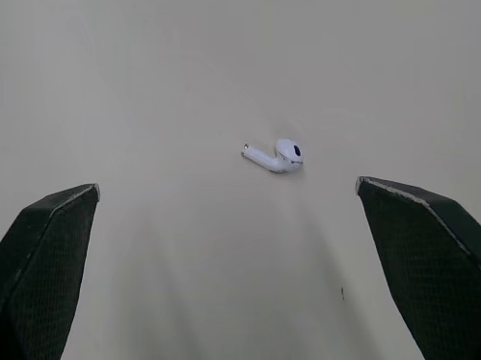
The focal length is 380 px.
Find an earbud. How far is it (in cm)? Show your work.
Location: (289, 158)
Edge pixels: (242, 155), (302, 155)
Span in the image = 302 − 242 = 60 px
Physical span ≈ 2.9 cm
Depth = focal length × physical span / span in the image = 380 × 2.9 / 60 = 18.4 cm
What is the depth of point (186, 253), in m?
0.171
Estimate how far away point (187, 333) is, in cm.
16.2
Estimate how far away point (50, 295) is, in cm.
7.0
